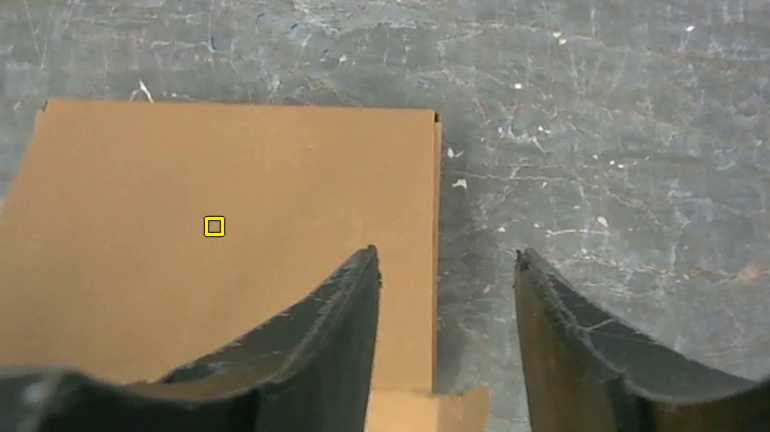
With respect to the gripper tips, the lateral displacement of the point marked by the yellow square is 13.9 cm to the left.
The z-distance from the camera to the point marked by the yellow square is 34.6 cm.
